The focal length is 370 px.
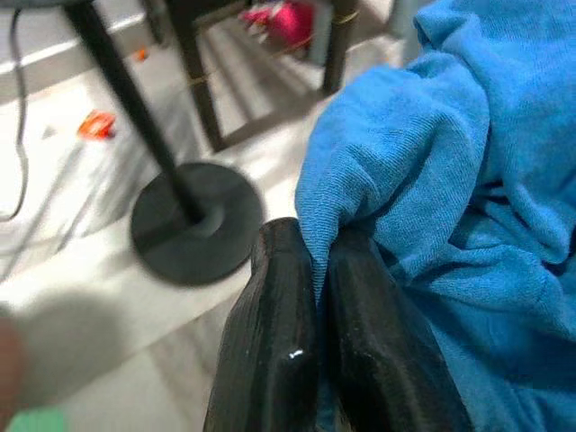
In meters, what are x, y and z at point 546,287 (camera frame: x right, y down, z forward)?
(0.065, 0.018, 0.093)

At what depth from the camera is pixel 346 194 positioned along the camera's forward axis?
84 millimetres

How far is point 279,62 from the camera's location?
100.3 cm

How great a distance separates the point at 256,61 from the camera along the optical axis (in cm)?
100.2

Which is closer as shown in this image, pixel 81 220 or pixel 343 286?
pixel 343 286

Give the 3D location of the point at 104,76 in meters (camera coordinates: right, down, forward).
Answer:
(-0.222, -0.168, 0.435)

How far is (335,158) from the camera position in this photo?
0.09 meters

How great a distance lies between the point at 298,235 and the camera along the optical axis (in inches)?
3.18

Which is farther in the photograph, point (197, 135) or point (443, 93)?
point (197, 135)

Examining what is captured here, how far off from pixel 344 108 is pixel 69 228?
0.86 metres

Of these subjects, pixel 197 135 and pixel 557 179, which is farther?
pixel 197 135

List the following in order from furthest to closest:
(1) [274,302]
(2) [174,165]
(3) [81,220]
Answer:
(3) [81,220] → (2) [174,165] → (1) [274,302]

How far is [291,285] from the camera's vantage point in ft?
0.22

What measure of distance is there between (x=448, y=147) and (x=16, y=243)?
949 mm

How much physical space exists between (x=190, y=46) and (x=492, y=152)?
2.003 ft

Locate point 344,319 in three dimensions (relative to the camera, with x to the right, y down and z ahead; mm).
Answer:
(9, 18, 63)

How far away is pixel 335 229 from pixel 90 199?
0.89 meters

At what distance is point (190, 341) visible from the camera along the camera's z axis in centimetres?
72.1

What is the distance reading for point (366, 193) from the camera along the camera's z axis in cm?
8.8

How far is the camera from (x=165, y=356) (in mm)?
707

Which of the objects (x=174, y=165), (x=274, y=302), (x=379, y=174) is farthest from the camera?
(x=174, y=165)

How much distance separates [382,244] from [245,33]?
1.10 meters
